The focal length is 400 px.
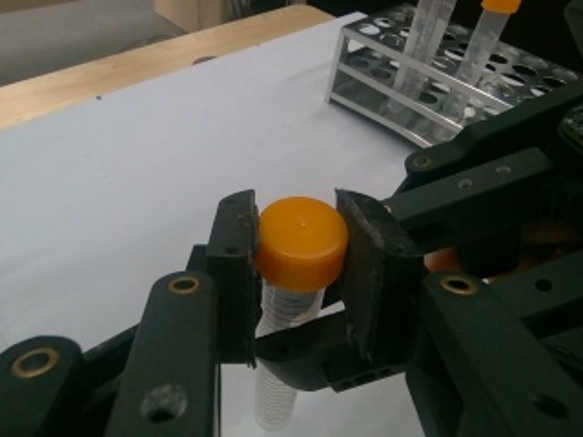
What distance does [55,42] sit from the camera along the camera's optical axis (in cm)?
173.1

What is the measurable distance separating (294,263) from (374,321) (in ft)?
0.07

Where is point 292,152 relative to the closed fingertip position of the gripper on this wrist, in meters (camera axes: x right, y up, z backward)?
(0.001, 0.063, -0.217)

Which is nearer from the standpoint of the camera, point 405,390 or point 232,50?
point 405,390

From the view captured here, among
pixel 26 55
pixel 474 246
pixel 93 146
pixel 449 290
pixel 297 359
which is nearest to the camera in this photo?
pixel 449 290

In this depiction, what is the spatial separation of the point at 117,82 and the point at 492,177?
15.54 inches

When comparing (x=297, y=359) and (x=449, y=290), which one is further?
(x=297, y=359)

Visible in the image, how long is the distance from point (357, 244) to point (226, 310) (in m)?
0.03

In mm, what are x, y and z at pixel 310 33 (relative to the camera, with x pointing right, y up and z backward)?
(23, 231, -498)

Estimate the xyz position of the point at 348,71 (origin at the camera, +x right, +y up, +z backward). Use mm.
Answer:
(50, 131, -359)

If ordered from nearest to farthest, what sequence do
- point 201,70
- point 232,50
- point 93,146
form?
point 93,146 < point 201,70 < point 232,50

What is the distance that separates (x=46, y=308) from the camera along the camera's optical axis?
0.20m

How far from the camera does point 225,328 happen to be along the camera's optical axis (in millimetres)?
76

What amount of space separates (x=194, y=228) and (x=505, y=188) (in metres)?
0.19

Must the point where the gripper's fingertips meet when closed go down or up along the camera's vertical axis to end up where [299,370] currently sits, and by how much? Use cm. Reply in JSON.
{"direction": "down", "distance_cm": 3.1}

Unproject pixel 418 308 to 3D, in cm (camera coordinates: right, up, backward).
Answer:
(2.3, -1.6, -7.3)

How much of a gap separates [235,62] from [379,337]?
15.65 inches

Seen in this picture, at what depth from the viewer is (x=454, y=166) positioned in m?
0.12

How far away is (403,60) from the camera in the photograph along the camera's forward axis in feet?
1.05

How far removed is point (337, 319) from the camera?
0.296 feet

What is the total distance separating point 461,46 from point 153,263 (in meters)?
0.31

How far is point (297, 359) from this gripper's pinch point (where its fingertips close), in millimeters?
32

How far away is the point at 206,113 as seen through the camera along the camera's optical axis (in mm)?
349

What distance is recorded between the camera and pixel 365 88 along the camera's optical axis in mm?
378

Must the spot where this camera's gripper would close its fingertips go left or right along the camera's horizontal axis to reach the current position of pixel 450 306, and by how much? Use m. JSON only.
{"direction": "right", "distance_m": 0.026}

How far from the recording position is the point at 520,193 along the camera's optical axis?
0.11m

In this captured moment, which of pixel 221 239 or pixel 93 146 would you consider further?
pixel 93 146
